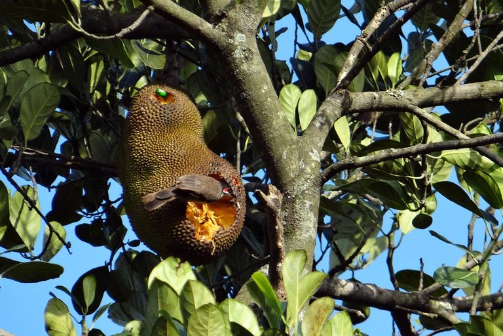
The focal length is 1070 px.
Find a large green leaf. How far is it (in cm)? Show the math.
Pixel: (380, 191)
Endpoints: (338, 186), (409, 200)
Span in pixels = sqrt((409 - 338)**2 + (200 - 186)**2) = 72 px
Actual span ~ 15.0 cm
Distance = focal length * actual span / span in pixels = 1070 * 15.0 / 72 = 222.9 cm
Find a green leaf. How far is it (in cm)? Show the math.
Pixel: (298, 284)
Endpoints: (295, 323), (300, 250)
Span in pixels = sqrt((300 - 295)**2 + (323 - 250)**2) = 73 px
Actual span ~ 11.7 cm
Distance = focal length * actual span / span in pixels = 1070 * 11.7 / 73 = 171.5 cm
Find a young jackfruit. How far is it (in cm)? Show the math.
Pixel: (176, 175)
Endpoints: (143, 87), (207, 260)
Span in pixels = sqrt((207 - 143)**2 + (260 - 87)**2) = 184 px
Actual span ~ 37.3 cm
Distance = focal length * actual span / span in pixels = 1070 * 37.3 / 184 = 216.9 cm
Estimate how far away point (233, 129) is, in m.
2.54
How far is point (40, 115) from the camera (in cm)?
227.2
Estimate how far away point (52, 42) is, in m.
2.34
